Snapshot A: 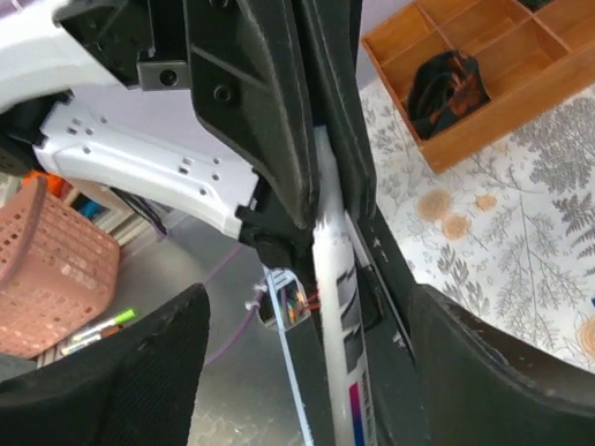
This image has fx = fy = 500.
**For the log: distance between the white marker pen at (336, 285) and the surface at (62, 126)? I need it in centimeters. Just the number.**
41.8

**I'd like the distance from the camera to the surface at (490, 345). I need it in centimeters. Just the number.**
9.3

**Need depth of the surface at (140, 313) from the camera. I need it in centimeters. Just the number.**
73.7

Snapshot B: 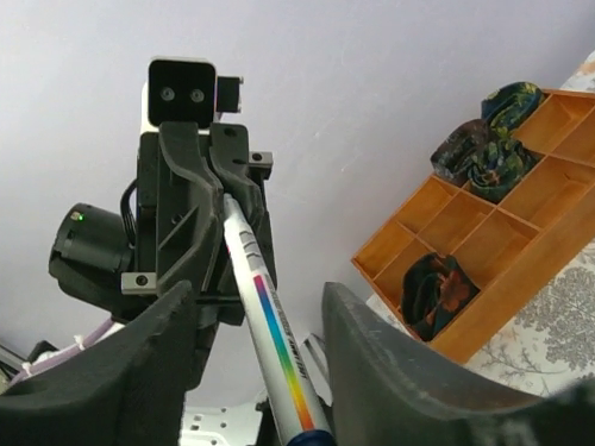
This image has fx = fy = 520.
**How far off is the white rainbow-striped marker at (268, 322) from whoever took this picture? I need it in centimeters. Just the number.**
12.3

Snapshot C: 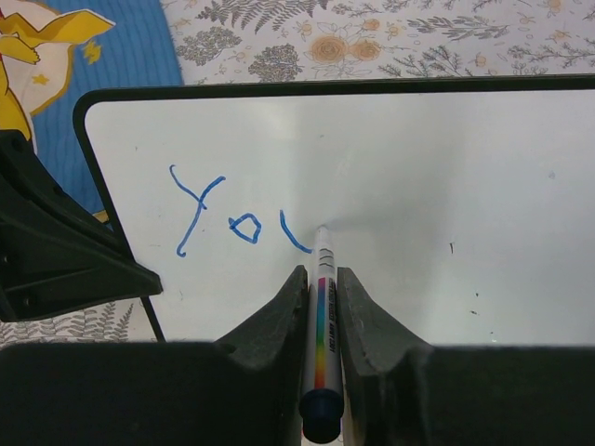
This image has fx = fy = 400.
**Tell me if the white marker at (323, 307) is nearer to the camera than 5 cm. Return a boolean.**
false

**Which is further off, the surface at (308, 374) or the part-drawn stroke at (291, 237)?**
part-drawn stroke at (291, 237)

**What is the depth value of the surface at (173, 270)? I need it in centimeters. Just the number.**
24.9

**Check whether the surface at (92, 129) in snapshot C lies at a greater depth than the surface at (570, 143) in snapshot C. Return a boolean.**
true

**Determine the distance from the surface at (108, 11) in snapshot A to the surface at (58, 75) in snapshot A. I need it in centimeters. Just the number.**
10.6

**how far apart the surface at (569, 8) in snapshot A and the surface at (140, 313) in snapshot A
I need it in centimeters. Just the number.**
67.0

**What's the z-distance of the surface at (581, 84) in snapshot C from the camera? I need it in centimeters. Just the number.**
15.5

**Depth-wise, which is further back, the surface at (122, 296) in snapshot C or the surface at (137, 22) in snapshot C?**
surface at (137, 22) in snapshot C

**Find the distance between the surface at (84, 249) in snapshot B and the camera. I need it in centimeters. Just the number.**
31.8

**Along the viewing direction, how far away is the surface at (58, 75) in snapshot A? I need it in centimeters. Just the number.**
34.8

